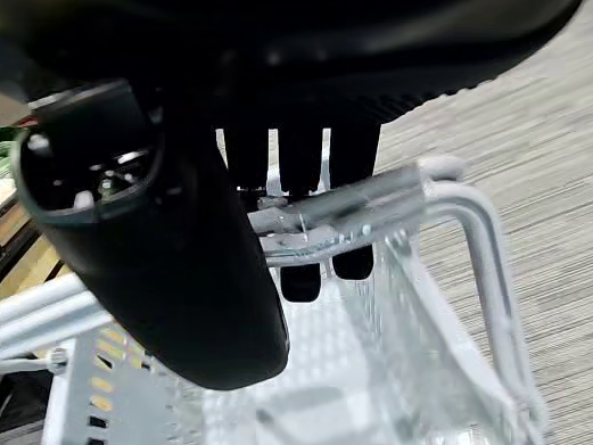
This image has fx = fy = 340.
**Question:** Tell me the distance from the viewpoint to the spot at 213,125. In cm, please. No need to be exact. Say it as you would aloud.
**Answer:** Seven centimetres

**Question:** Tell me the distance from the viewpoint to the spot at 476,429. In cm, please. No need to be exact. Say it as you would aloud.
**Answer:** Twenty centimetres

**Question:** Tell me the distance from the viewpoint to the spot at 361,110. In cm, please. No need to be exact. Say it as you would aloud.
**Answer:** Seven centimetres

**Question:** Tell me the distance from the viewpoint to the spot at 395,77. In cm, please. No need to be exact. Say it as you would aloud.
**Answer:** Six centimetres

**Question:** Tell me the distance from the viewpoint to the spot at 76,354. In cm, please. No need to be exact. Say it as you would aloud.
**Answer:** Twenty-four centimetres

